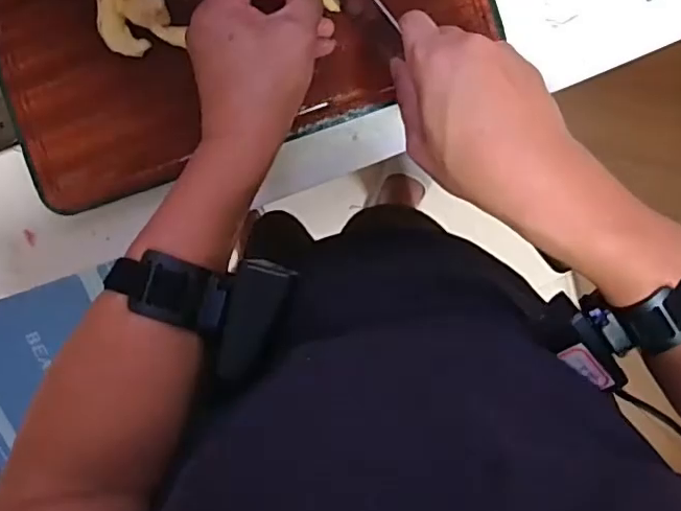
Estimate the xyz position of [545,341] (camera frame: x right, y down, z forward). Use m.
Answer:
(0.116, 0.052, 0.354)

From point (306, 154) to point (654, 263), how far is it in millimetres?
268

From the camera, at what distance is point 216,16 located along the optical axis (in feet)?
1.187

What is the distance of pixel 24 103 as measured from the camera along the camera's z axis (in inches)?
16.75

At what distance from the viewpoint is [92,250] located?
481 mm

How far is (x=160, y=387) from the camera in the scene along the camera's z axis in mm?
323

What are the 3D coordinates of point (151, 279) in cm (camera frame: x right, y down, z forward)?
(-10.1, 1.5, 33.8)

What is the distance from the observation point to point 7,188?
0.461 m

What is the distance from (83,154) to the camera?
1.450 feet

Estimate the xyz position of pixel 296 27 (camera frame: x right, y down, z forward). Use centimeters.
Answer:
(-2.6, -13.6, 36.9)

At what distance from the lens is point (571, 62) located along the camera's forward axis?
1.592 feet

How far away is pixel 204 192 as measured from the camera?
352mm

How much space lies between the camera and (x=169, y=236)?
0.350 metres
